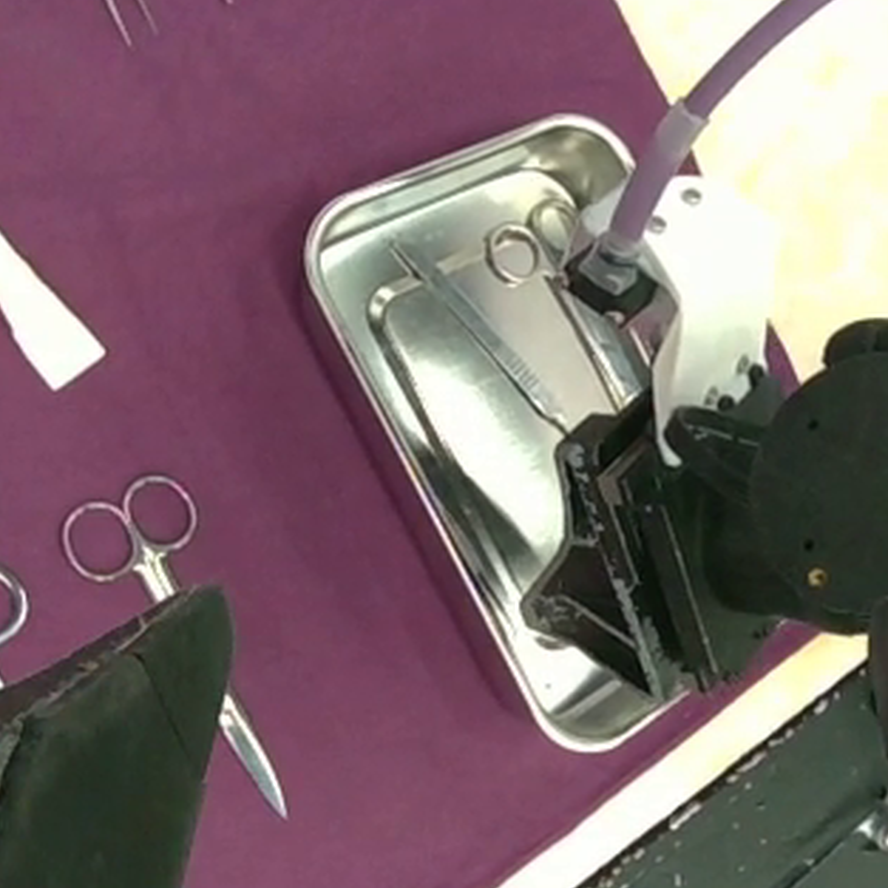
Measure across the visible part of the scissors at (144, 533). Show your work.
True span ≈ 4.1 cm
Edges: (72, 512), (184, 545)
Span in pixels = √((184 − 72)² + (545 − 512)²) = 117 px
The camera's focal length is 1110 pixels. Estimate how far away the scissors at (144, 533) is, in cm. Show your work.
Depth = focal length × true span / span in pixels = 1110 × 4.1 / 117 = 38.9 cm
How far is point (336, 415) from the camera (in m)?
0.45
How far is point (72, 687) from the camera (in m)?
0.11
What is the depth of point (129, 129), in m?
0.43
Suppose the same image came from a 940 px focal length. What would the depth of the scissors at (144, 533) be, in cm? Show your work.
Depth = focal length × true span / span in pixels = 940 × 4.1 / 117 = 32.9 cm
